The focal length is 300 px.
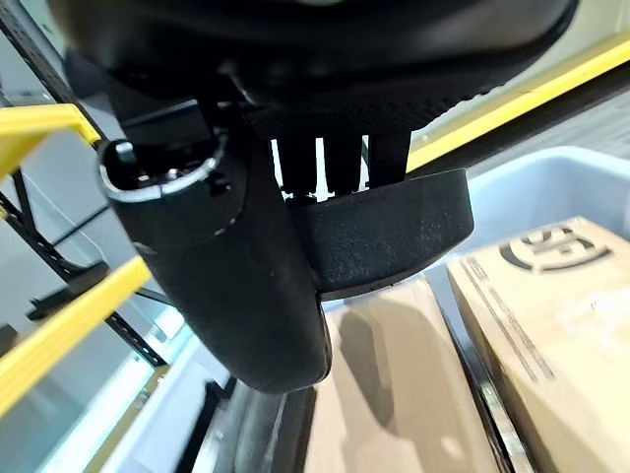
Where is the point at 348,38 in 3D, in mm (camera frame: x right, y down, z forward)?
(5, -32, 46)

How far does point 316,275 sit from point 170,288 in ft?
0.12

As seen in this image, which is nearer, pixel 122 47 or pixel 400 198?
pixel 122 47

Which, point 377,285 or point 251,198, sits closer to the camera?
point 251,198

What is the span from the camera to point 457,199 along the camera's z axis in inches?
3.64

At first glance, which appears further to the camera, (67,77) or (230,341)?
(230,341)

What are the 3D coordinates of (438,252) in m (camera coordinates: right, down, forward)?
(0.038, 0.002, 0.090)

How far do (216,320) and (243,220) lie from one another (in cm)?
2.7

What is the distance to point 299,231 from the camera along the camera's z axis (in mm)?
81

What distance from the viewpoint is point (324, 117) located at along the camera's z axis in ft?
0.22

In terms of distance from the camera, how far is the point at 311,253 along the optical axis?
0.08 meters

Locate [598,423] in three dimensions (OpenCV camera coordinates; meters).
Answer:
(0.124, 0.077, 0.127)

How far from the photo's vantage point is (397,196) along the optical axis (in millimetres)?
85

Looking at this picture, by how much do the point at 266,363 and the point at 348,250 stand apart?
0.04m

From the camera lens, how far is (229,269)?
6.5 cm

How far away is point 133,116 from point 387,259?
0.221ft

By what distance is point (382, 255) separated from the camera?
0.08 meters

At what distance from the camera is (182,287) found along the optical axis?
6.5 cm

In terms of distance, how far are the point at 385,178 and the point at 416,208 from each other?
1.4 centimetres

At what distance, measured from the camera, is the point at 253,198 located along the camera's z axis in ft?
0.20

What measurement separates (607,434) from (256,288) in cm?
16.4
